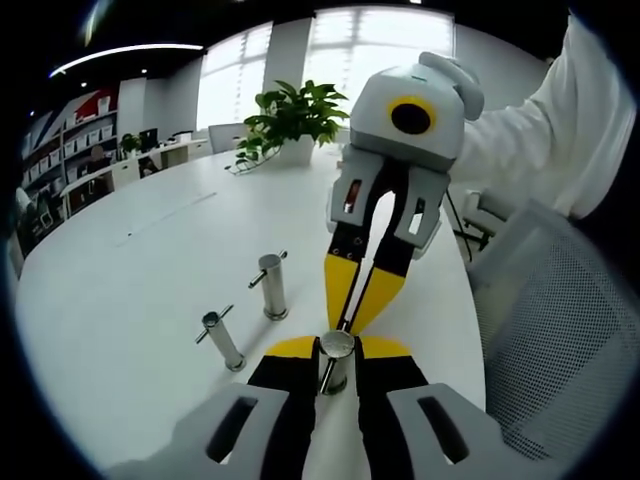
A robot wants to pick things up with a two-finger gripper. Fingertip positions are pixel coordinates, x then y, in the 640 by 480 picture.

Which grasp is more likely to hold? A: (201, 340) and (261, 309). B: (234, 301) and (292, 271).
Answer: B

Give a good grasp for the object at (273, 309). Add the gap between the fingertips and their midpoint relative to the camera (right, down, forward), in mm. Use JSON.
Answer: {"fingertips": [[235, 301], [295, 281]], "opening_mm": 59, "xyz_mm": [-60, 42, 178]}

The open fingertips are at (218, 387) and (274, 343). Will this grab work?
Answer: No

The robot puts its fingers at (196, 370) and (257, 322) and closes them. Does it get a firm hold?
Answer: Yes

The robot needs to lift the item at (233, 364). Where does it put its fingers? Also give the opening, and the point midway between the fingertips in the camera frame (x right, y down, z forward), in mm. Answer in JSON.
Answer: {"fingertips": [[198, 364], [251, 324]], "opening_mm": 54, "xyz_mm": [-79, 72, 127]}

